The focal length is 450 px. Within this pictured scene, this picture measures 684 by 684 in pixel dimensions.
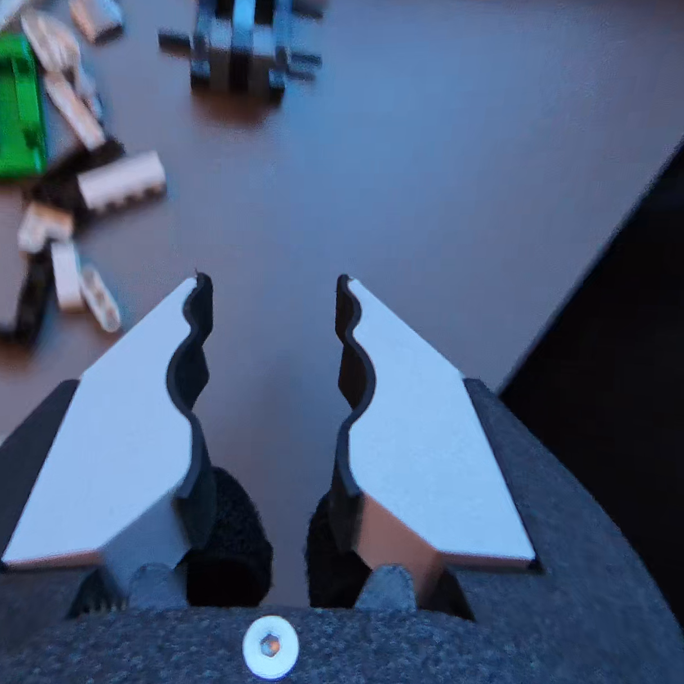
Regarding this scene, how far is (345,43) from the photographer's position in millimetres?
209

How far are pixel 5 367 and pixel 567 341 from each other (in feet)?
0.798

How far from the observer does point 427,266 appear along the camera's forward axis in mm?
208

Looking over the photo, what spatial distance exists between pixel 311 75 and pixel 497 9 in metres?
0.106

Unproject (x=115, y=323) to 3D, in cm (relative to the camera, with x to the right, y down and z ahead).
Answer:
(-8.7, -0.7, 16.1)

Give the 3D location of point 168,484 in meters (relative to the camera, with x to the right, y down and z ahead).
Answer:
(-0.028, 0.022, 0.069)

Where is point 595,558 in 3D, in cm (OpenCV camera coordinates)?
(3.4, 3.0, 6.9)

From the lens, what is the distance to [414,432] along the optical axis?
0.085 meters

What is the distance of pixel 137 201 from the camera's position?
0.173 m

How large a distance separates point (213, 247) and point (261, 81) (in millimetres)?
72

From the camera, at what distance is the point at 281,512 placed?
0.178 meters

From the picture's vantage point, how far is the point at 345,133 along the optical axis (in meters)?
0.204

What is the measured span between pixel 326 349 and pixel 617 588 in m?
0.135

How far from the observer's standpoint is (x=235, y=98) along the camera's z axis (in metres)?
0.190

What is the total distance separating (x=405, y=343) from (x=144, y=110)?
0.506 feet

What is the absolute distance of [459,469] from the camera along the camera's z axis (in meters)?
0.079

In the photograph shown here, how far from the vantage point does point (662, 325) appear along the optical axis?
0.205 metres
